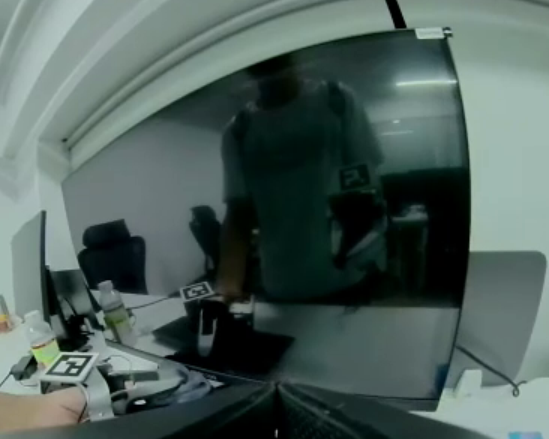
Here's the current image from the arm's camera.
Q1. Tell me how far into the scene the point at (x=282, y=206) sits, measured from the camera. Roughly is fine. Tell me briefly.
A1. Depth: 20 cm.

Q2. Which has the larger distance to the camera, the point at (x=168, y=131) or the screen at (x=327, y=213)? Tell me briefly.
A2. It's the point at (x=168, y=131).

Q3. Compute the depth of the point at (x=345, y=135) in camera coordinates. Roughly is fine. Tell me briefly.
A3. The point at (x=345, y=135) sits about 18 cm away.

Q4. If you measured straight from the screen at (x=327, y=213) to the point at (x=251, y=137) with a ruler, what would you get? Roughly is fine. Tell me briefly.
A4. About 10 cm apart.

Q5. Estimate how far from the lens the point at (x=251, y=137) is. Roughly is fine. Tell me briefly.
A5. Close to 21 cm.

